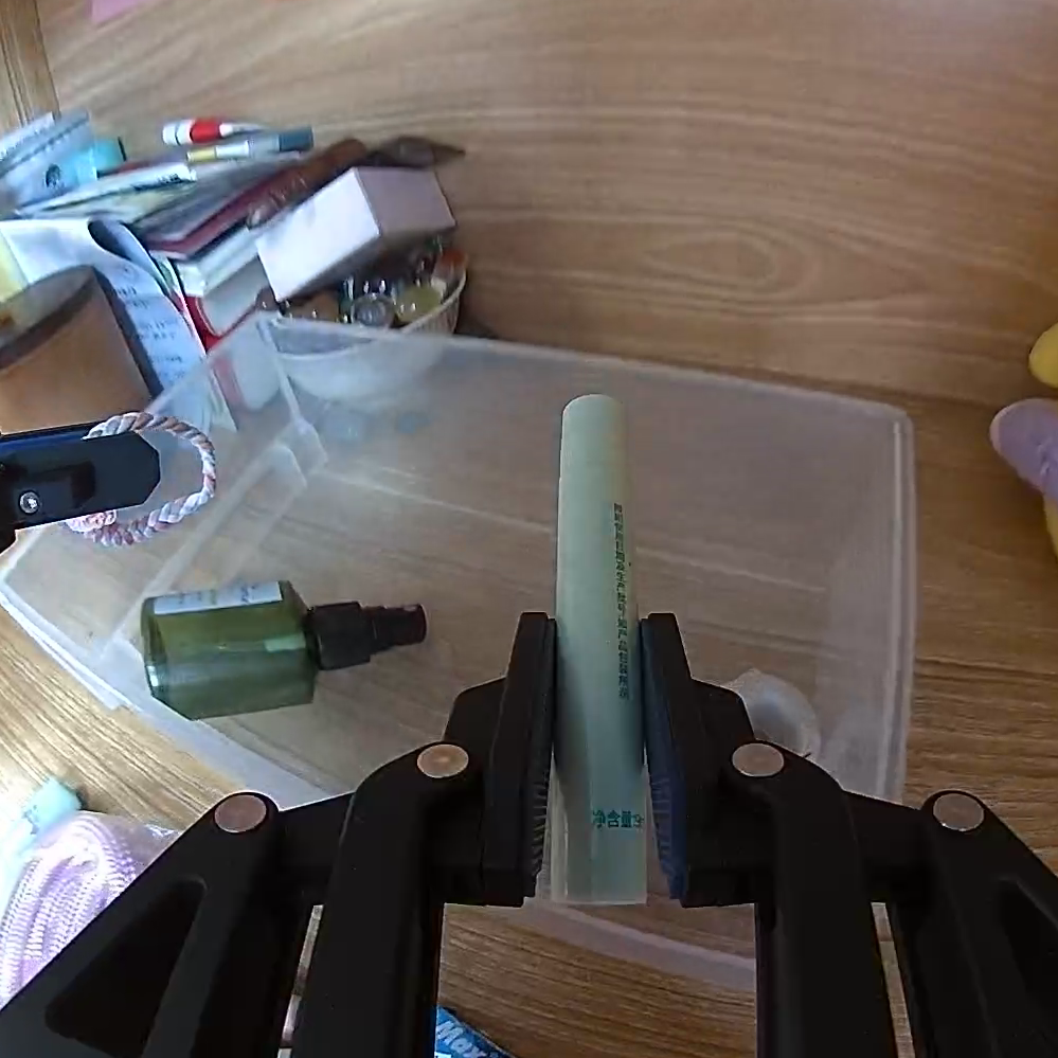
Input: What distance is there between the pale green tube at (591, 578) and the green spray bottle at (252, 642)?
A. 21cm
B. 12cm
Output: B
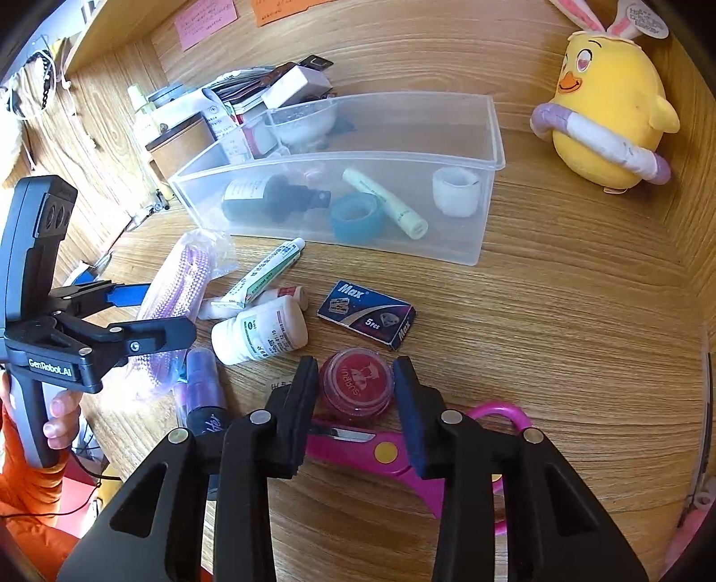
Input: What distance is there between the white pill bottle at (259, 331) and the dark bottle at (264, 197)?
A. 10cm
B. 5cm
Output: A
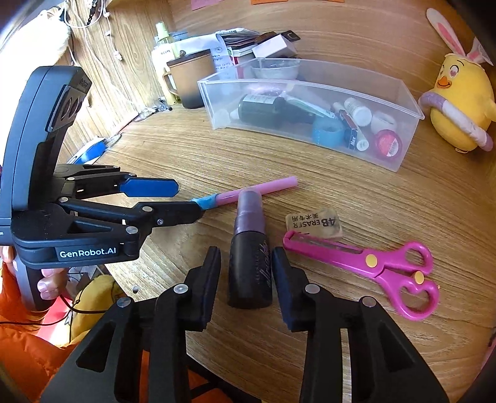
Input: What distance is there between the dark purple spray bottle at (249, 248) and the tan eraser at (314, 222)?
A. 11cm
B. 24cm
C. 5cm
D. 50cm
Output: C
